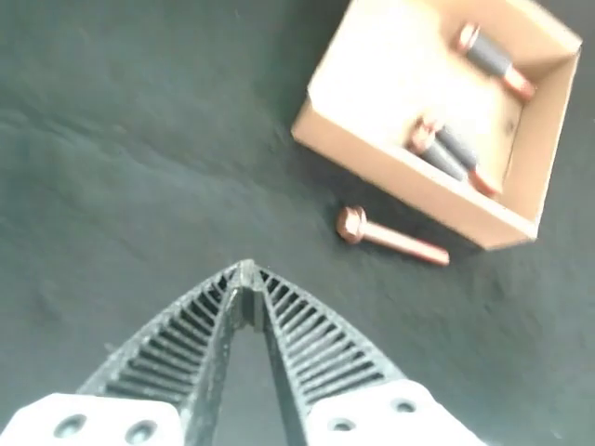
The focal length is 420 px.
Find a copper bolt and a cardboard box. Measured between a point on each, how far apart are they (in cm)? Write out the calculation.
Copper bolt: at (354, 227), depth ≈ 23.4 cm
Cardboard box: at (391, 67), depth ≈ 27.4 cm
Difference in the image plane ≈ 10.7 cm
Depth difference = 27.4 − 23.4 = 4.0 cm
Total distance = √(difference in the image plane² + depth difference²) = √(10.7² + 4.0²) = 11.4 cm
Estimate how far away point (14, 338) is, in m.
0.185
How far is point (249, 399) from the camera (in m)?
0.208
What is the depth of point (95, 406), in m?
0.073
